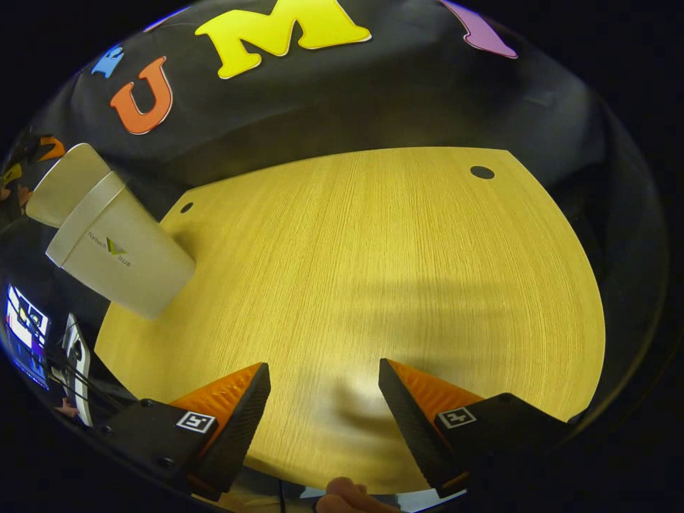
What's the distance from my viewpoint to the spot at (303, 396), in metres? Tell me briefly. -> The distance between the lens and the spot at (303, 396) is 0.202 m.
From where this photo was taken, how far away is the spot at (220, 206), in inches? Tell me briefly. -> The depth of the spot at (220, 206) is 19.9 in.
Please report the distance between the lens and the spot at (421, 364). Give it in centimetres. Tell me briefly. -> The spot at (421, 364) is at a depth of 20.0 cm.
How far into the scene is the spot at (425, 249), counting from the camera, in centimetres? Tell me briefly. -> The spot at (425, 249) lies at roughly 28.9 cm from the camera.
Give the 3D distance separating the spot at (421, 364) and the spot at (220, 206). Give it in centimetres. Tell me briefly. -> The distance of the spot at (421, 364) from the spot at (220, 206) is about 55.9 cm.
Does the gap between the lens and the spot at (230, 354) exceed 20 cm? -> Yes.
